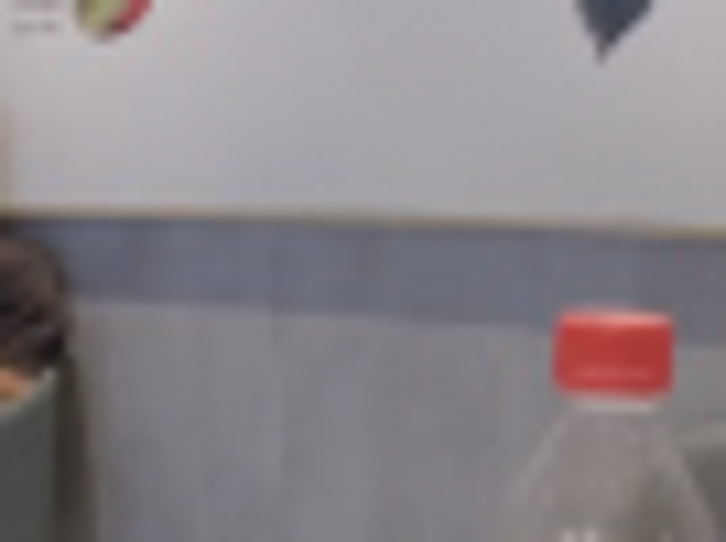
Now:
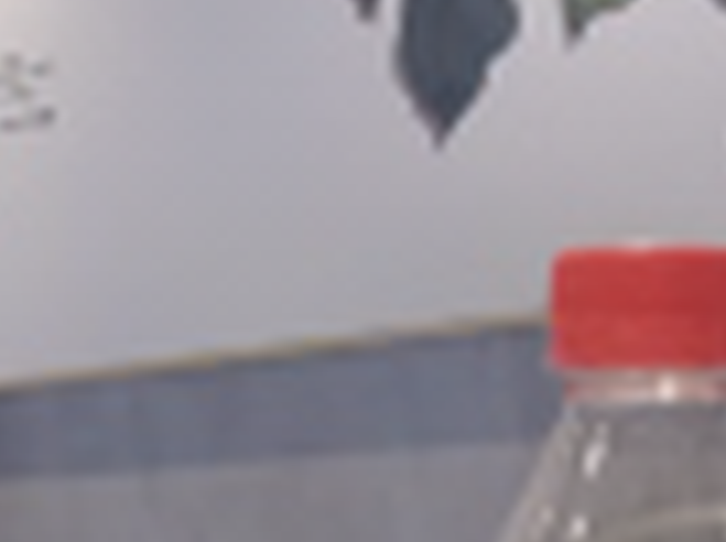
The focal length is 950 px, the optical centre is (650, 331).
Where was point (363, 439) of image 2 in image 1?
[485, 313]
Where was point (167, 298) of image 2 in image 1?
[323, 157]
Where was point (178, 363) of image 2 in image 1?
[325, 218]
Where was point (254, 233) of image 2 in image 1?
[415, 110]
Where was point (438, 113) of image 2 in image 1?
[603, 29]
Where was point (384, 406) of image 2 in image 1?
[510, 287]
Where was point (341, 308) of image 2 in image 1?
[485, 193]
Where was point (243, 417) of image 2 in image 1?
[377, 276]
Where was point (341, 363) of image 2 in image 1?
[477, 241]
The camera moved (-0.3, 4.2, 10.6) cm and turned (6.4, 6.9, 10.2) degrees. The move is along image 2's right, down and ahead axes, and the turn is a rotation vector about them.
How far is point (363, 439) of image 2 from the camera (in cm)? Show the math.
Match in image 1: (485, 313)
Lens distortion: too large to triangulate
Estimated depth ≈ 135.7 cm
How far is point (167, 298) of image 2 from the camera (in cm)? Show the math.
Match in image 1: (323, 157)
Lens distortion: too large to triangulate
Estimated depth ≈ 130.0 cm
